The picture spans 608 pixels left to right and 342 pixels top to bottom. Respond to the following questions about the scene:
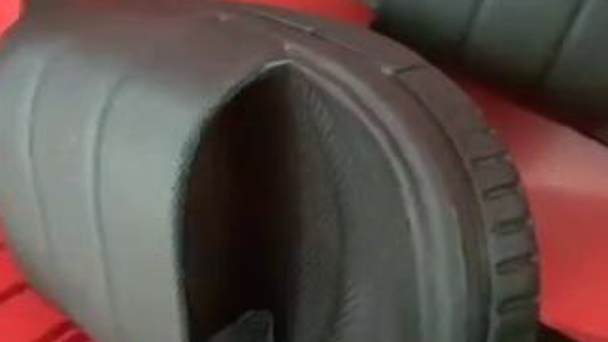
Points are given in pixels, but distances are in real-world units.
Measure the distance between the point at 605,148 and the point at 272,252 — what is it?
0.14 metres

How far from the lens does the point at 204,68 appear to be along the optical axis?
0.11 m

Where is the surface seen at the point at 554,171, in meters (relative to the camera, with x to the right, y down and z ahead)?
(0.090, 0.000, 0.218)

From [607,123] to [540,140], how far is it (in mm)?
32

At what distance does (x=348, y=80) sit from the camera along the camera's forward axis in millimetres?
96

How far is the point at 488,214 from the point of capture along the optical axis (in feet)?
0.27

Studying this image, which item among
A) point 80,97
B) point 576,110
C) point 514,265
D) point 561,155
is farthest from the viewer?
point 561,155

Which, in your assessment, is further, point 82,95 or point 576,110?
point 576,110

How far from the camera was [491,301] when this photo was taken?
8.1 centimetres

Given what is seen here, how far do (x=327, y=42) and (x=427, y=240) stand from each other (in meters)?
0.04

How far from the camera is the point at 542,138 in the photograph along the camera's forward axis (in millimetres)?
217

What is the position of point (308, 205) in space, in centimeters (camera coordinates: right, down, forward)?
(0.1, 0.7, 11.6)

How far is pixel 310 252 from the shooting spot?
0.385 feet

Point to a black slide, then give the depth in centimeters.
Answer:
(282, 244), 12.5 centimeters

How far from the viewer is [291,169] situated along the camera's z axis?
0.12m

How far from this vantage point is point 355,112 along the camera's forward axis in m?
0.09

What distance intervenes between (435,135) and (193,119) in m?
0.04

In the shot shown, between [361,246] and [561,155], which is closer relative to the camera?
[361,246]
